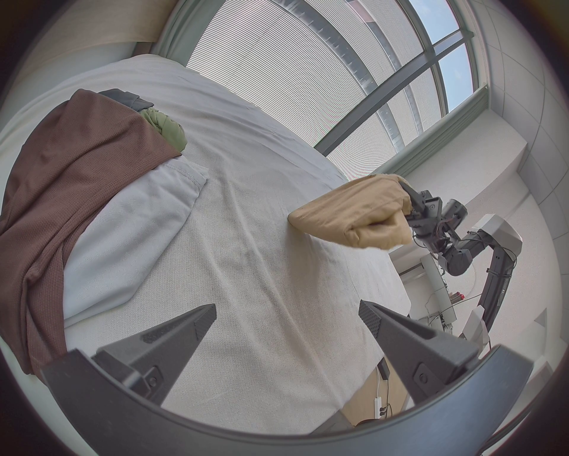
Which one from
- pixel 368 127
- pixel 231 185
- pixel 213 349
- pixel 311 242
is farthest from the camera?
pixel 368 127

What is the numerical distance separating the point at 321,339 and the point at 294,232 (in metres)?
0.242

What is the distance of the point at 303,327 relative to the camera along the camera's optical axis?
24.2 centimetres

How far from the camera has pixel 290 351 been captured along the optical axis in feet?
0.653

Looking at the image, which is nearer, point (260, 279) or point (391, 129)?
point (260, 279)

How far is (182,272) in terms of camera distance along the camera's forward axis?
0.559 feet

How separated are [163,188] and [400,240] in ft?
1.042

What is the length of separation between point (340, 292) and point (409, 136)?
2.012 meters

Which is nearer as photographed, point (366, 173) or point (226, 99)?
point (226, 99)

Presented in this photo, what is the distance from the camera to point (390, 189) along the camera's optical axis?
0.201 m

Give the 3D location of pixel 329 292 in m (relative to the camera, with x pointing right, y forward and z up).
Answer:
(0.109, 0.343, -0.151)

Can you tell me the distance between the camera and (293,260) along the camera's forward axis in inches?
12.65

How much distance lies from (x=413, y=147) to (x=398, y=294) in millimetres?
1661

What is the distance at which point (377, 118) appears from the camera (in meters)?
1.128

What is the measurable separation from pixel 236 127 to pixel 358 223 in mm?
519

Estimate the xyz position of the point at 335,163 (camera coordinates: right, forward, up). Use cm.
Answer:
(54.4, 152.4, 70.4)

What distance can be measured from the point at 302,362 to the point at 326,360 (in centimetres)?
6.3

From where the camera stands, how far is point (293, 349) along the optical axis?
0.205 m

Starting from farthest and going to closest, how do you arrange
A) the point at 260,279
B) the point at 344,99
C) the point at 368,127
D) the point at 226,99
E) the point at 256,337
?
the point at 368,127
the point at 344,99
the point at 226,99
the point at 260,279
the point at 256,337

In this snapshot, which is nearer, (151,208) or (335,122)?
(151,208)

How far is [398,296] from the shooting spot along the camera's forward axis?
716mm

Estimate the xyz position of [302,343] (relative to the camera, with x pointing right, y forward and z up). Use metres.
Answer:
(0.031, 0.220, -0.192)

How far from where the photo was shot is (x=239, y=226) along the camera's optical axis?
0.273m
